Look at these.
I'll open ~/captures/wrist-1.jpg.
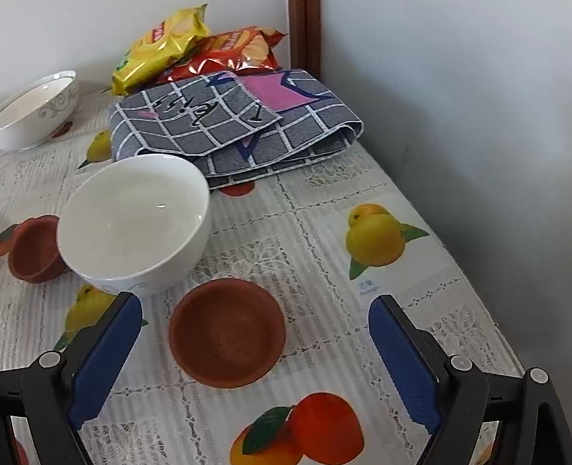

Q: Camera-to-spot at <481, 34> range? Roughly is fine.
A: 24cm.
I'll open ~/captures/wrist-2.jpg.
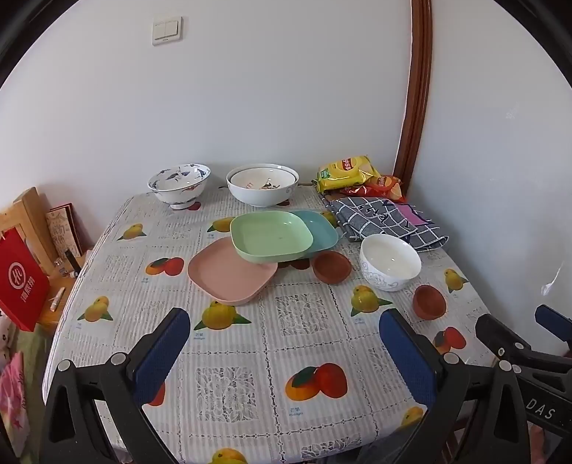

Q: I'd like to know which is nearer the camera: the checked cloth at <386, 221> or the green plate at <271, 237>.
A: The green plate.
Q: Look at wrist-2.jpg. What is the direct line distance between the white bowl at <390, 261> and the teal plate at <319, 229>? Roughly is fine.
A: 17cm.
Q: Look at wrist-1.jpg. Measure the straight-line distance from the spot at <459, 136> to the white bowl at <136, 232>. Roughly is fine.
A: 38cm.
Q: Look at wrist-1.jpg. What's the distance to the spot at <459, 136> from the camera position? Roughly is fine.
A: 33cm.
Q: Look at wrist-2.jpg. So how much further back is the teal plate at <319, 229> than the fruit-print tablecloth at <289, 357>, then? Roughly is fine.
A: 23cm.
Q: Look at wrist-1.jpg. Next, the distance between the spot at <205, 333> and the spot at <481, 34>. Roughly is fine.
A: 39cm.
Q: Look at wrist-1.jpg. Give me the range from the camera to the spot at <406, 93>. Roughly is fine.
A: 39cm.
